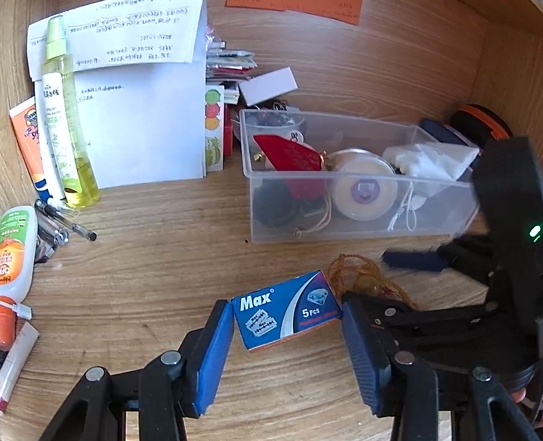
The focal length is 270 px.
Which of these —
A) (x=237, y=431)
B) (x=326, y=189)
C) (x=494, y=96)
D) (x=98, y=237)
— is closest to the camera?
(x=237, y=431)

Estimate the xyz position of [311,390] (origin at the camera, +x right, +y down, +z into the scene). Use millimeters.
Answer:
(23, 104, 140)

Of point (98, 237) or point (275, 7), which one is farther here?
point (275, 7)

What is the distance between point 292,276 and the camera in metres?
0.21

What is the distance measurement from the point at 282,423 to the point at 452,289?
0.636 ft

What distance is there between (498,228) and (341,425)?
136mm

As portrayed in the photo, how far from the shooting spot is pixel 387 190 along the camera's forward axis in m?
0.21

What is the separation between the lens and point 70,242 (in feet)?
0.70

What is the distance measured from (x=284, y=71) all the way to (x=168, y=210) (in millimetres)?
226

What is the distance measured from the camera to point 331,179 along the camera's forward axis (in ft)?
0.64

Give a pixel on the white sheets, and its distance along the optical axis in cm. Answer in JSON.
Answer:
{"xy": [131, 38], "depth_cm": 17.4}

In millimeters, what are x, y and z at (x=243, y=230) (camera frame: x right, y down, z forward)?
(-26, 9, 249)

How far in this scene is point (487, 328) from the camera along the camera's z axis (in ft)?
0.29

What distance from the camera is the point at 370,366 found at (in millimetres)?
69

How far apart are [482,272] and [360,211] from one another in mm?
116

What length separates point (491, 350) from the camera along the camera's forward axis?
0.08 meters

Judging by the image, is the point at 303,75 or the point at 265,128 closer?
the point at 265,128

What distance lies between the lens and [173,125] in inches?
10.73
